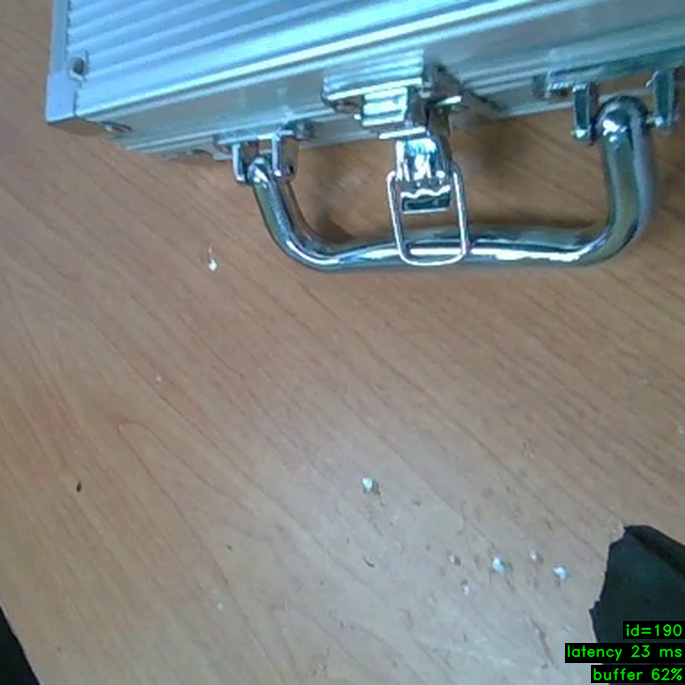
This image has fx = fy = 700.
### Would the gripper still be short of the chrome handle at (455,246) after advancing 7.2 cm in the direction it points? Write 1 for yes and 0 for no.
1

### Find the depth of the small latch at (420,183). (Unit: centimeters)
17.2

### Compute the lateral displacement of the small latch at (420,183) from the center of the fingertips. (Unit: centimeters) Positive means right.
+3.7

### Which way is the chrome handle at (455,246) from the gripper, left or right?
right

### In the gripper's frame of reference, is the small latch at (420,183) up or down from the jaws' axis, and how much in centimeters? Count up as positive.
+2.6

